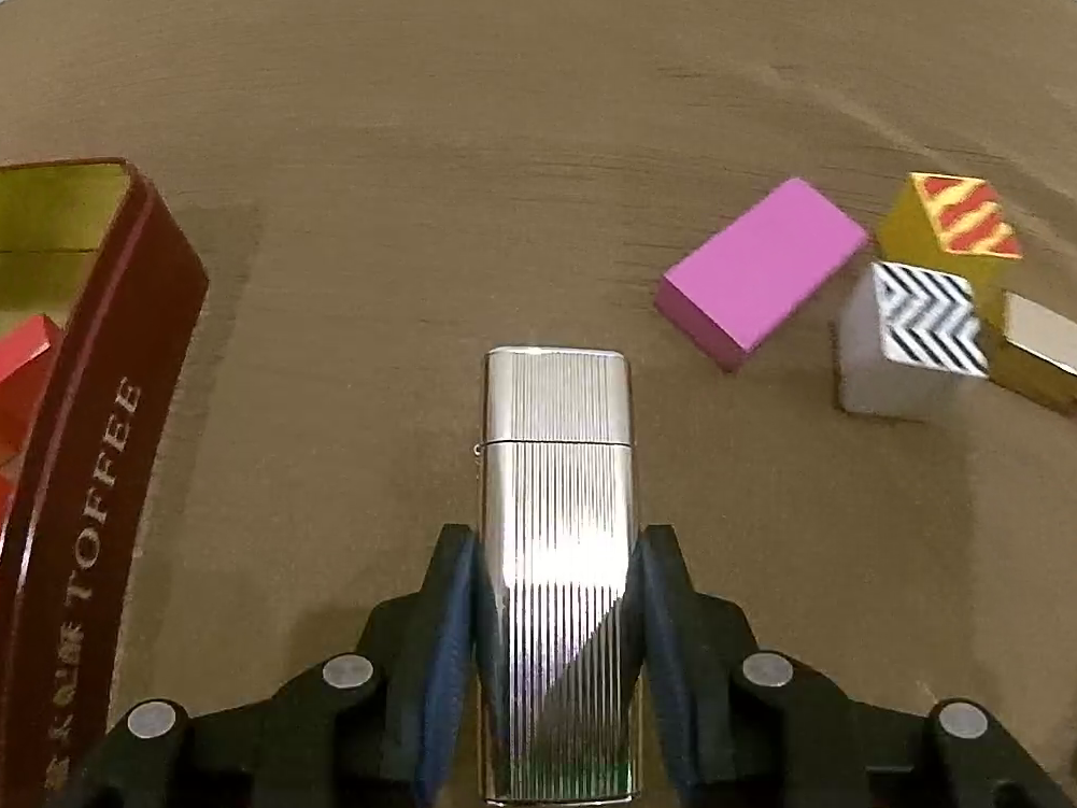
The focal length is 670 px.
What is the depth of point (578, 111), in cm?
22.6
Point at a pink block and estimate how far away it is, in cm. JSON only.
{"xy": [763, 270], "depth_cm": 17.3}
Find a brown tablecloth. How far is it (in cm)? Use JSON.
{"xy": [456, 98], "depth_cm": 22.9}
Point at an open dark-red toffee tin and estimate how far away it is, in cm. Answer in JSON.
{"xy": [117, 399], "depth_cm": 14.5}
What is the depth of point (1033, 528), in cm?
15.8
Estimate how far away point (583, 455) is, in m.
0.116
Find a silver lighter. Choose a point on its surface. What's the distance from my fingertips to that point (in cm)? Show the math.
Where the fingertips would meet: at (557, 544), depth ≈ 13.1 cm
Silver lighter: at (558, 539), depth ≈ 11.0 cm
Forward = object depth - fingertip depth = 11.0 - 13.1 = -2.1 cm
Right of the fingertips ≈ 0.0 cm
Down from the fingertips ≈ -0.6 cm
Total distance = sqrt(forward^2 + right^2 + down^2) = sqrt((-2.1)^2 + 0.0^2 + (-0.6)^2) = 2.2 cm
